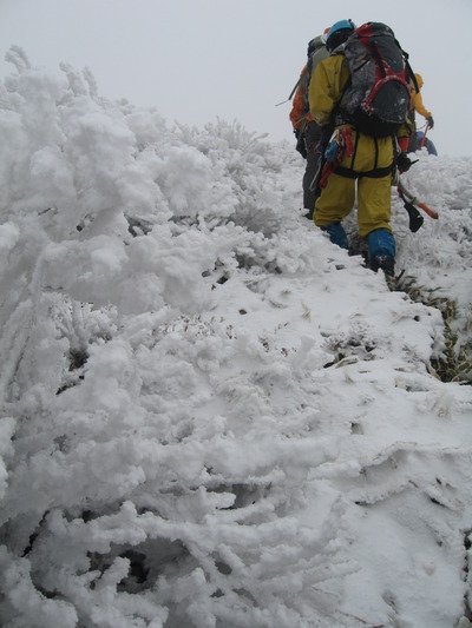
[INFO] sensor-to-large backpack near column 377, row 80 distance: 3.26 metres
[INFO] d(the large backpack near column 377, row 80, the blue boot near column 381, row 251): 1.07 metres
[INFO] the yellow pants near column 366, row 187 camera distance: 3.58 metres
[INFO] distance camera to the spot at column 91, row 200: 1.35 metres
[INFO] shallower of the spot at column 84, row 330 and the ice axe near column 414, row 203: The spot at column 84, row 330
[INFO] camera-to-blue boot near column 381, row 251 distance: 3.53 metres
